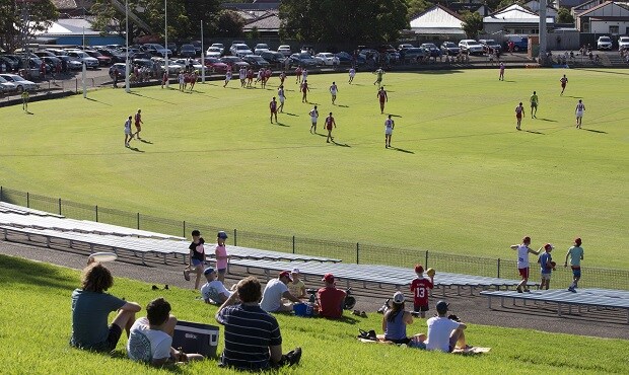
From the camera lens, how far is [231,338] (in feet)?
40.7

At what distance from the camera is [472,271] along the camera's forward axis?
2898 cm

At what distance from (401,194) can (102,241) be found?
652 inches

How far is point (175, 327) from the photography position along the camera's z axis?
1316 cm

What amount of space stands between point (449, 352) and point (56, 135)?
4501cm

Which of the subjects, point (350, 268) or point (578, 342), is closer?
point (578, 342)

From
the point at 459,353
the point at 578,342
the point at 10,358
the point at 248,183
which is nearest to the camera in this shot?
the point at 10,358

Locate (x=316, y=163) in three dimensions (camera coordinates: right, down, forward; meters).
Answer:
(0.07, -1.05, 48.34)

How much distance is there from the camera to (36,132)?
58.8 meters

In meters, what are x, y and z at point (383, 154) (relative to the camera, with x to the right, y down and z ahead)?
(3.19, -1.51, 50.66)

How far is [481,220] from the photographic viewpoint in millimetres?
36188

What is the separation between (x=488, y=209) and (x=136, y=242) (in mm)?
14956

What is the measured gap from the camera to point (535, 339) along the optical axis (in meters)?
19.1

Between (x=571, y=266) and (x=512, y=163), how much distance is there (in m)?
21.2

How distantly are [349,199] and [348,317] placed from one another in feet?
65.4

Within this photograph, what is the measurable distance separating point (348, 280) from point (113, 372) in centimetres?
1278

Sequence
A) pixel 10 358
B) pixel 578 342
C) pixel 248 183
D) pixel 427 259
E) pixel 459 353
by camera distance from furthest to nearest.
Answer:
pixel 248 183
pixel 427 259
pixel 578 342
pixel 459 353
pixel 10 358

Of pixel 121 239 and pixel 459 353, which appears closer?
pixel 459 353

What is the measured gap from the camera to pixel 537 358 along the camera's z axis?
16.8 metres

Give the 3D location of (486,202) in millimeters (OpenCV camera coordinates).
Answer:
(6131, 525, 39312)

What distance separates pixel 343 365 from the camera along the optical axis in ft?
42.8

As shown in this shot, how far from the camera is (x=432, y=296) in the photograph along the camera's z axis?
80.4ft
